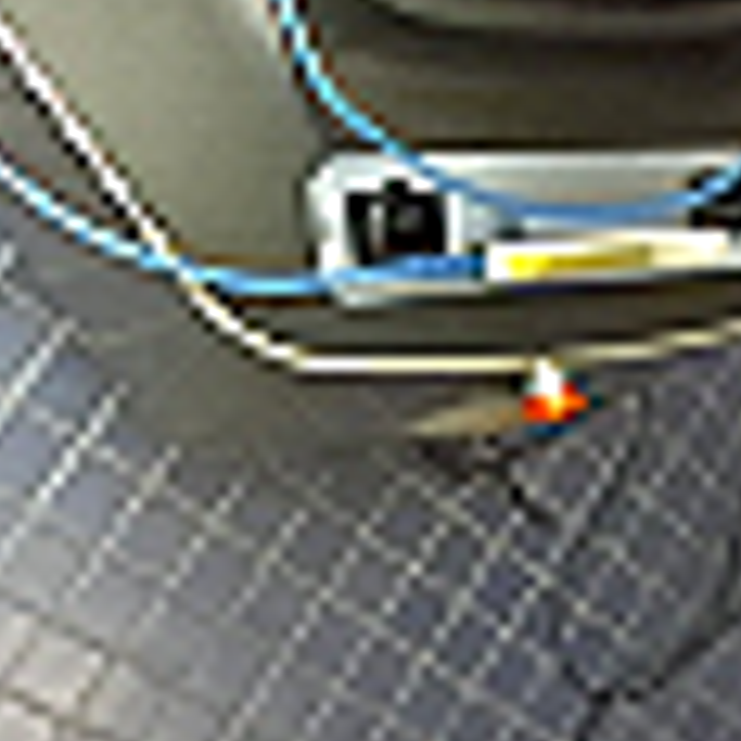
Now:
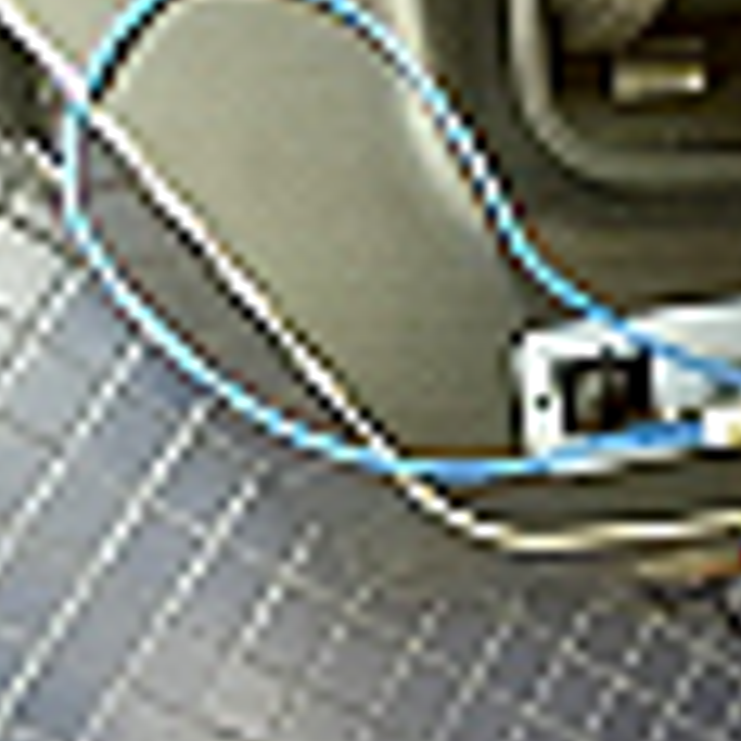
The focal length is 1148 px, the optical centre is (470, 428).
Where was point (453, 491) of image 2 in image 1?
[236, 302]
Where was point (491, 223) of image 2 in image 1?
[287, 45]
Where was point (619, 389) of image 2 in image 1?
[413, 227]
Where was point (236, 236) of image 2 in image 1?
[27, 21]
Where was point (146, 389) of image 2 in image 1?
out of view
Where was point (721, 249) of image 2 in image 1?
[517, 102]
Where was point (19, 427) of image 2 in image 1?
out of view
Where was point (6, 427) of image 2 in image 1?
out of view
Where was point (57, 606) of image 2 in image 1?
out of view
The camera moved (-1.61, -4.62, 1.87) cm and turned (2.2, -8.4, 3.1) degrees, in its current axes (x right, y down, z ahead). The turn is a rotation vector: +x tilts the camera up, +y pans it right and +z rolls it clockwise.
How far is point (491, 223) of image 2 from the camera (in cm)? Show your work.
Match in image 1: (287, 45)
Lens distortion: small
Corrected for the turn = (287, 45) rotated by (-2.2, 8.4, -3.1) degrees = (439, 104)
Disparity in y = 104 - 223 = -119 px
Pixels from centre = 104 - 428 = -324 px
Depth = (focal length · move down - pixels from centre · move ahead) / disparity = (1148 · (-4.62) - (-324) · 1.87) / (-119) = (-5303.76 - (-605.88)) / (-119) = -4697.88 / (-119) = 39.5 cm
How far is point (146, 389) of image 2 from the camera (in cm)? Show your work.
Match in image 1: out of view, so can't triangulate
Estimated depth ≈ 67.8 cm
